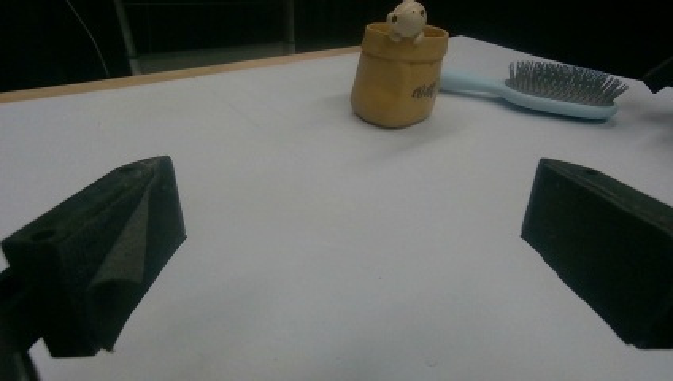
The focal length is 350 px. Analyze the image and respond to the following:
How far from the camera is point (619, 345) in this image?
150mm

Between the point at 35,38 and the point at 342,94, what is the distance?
4.406ft

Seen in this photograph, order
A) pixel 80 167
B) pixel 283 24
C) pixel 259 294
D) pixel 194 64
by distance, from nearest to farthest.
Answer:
pixel 259 294
pixel 80 167
pixel 194 64
pixel 283 24

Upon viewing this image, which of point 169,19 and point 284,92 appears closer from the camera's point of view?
point 284,92

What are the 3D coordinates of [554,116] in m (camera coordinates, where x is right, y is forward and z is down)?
(0.232, 0.365, -0.080)

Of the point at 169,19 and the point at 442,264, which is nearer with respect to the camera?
the point at 442,264

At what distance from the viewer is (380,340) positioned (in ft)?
0.472

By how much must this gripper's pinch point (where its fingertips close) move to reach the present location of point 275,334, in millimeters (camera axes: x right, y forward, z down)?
(-31, 36, 64)

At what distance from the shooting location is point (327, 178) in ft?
0.793

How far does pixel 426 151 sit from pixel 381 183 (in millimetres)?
65

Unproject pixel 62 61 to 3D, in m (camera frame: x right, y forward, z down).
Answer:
(-1.002, 1.246, -0.474)

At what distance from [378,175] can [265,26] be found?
1.704 meters

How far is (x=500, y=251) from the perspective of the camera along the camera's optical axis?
19.3 centimetres

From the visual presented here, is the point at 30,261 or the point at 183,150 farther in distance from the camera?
the point at 183,150

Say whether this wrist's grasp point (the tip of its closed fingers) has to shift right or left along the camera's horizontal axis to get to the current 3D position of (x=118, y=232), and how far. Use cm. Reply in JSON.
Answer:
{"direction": "left", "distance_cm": 4.5}

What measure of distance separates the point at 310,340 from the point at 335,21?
1954 mm

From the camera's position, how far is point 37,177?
0.723 feet

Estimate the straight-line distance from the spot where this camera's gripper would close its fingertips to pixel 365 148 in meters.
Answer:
0.177

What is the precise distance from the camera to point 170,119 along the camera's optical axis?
0.301 m

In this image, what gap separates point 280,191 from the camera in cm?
22.5

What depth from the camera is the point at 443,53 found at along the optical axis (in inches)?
11.74

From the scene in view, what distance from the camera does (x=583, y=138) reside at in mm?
324

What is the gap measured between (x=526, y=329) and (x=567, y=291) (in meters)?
0.039

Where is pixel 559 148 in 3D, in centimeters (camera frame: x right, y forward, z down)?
(19.7, 30.4, -3.8)

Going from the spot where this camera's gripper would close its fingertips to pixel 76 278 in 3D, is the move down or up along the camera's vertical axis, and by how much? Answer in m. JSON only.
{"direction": "down", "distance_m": 0.018}

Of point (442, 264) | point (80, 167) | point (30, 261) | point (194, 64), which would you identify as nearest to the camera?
point (30, 261)
